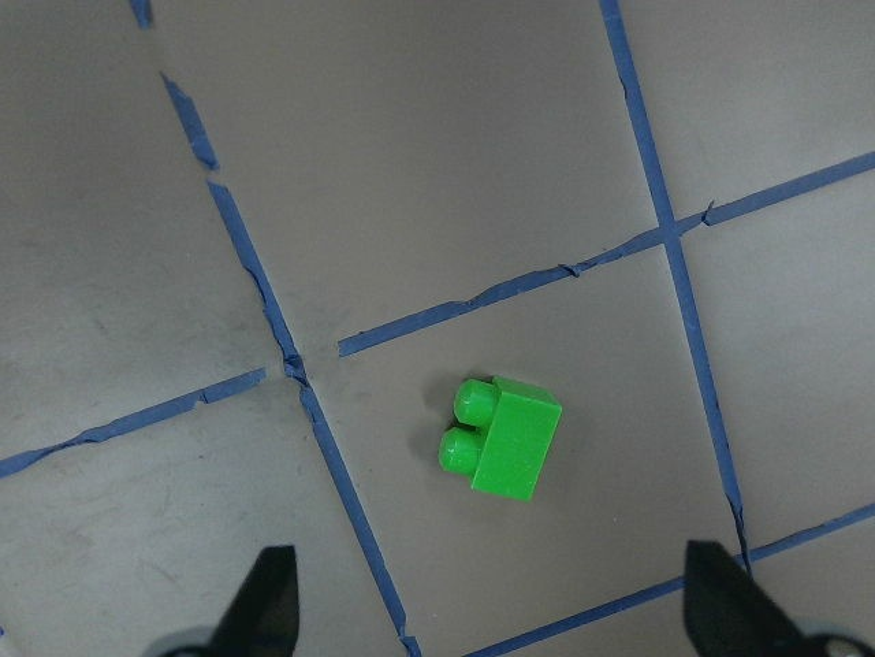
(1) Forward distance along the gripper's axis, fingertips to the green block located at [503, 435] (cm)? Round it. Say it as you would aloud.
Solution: Twenty-one centimetres.
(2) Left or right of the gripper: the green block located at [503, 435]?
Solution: Right.
